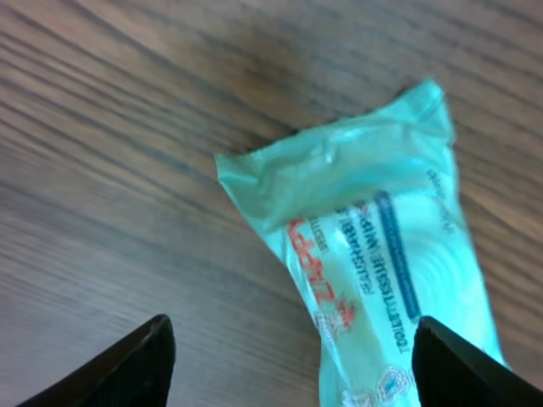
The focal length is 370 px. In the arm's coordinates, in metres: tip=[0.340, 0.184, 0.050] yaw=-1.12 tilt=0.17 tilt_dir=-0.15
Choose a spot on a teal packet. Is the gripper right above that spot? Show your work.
Teal packet: pixel (344, 193)
Spot straight below the gripper: (280, 262)
Offset right in the picture ≈ 0.022 m
Offset up in the picture ≈ 0.027 m
Picture right, in the arm's axes = (cos(yaw), sin(yaw)) = (cos(-1.12), sin(-1.12)) = (0.436, -0.900)
Picture up, in the arm's axes = (-sin(yaw), cos(yaw)) = (0.900, 0.436)
Move = offset right * picture right + offset up * picture up = 0.022 * (0.436, -0.900) + 0.027 * (0.900, 0.436) = (0.034, -0.008) m
New position = tip + move = (0.340, 0.184) + (0.034, -0.008) = (0.374, 0.176) m
Distance to move = sqrt(0.034^2 + (-0.008)^2) = 0.035 m
Lined up (within 0.02 m)? 0.035 >= 0.02, so no
